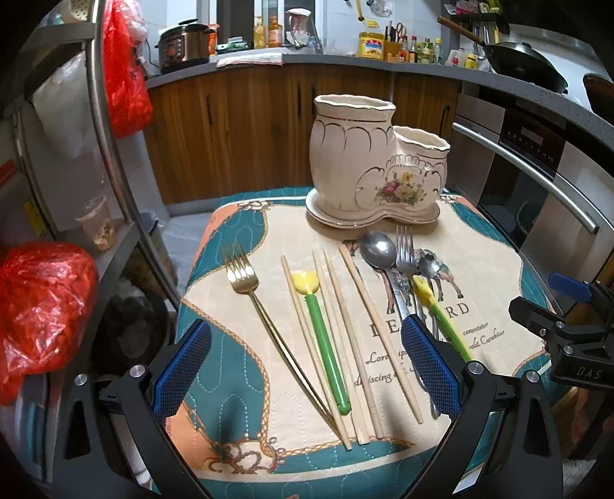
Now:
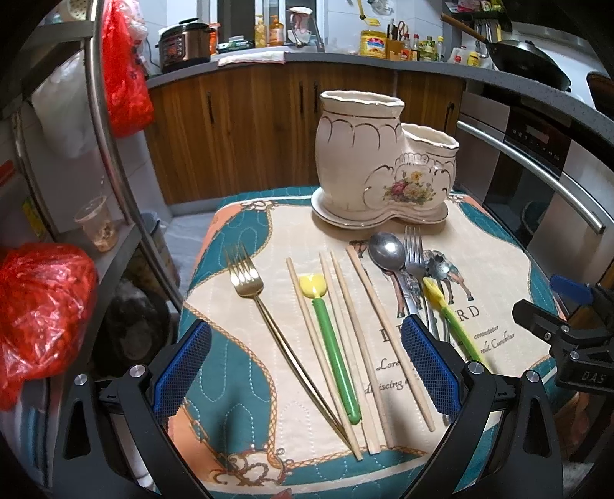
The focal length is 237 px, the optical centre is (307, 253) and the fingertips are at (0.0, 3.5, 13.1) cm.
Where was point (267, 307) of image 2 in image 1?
[262, 303]
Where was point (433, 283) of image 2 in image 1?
[423, 280]
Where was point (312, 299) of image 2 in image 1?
[305, 295]
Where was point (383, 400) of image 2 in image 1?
[372, 392]
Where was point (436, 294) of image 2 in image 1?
[426, 291]
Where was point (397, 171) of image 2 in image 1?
[388, 173]
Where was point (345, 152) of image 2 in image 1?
[338, 155]
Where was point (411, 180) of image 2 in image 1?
[402, 182]
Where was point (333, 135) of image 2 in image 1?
[326, 138]
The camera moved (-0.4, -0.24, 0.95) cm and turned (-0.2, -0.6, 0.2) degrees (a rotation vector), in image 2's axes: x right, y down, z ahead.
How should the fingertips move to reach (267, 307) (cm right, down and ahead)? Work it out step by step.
In image 1: (262, 303)
Lens distortion: small
Corrected for the turn = (262, 303) rotated by (0.2, 0.6, -0.2) degrees = (265, 302)
Shift in y = 302 − 307 = -5 px, too small to triangulate
Depth by eye ≈ 19.8 cm
Right of the camera = (x − centre x) × depth / focal length = (267 − 307) × 19.8 / 237 = -3.3 cm
Down from the camera = (y − centre y) × depth / focal length = (307 − 253) × 19.8 / 237 = 4.5 cm
From the fingertips = (right, down, depth) − fingertips = (-3.3, 4.5, 19.8) − (0.0, 3.5, 13.1) = (-3.3, 1.0, 6.7) cm
Is that point where the fingertips would close? no
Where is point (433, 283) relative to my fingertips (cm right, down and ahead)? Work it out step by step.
In image 1: (423, 280)
Lens distortion: too large to triangulate
Depth by eye ≈ 20.6 cm
Right of the camera ≈ 12.2 cm
Down from the camera ≈ 2.8 cm
From the fingertips = (right, down, depth) − fingertips = (12.2, 2.8, 20.6) − (0.0, 3.5, 13.1) = (12.2, -0.7, 7.5) cm
Is that point where the fingertips would close? no
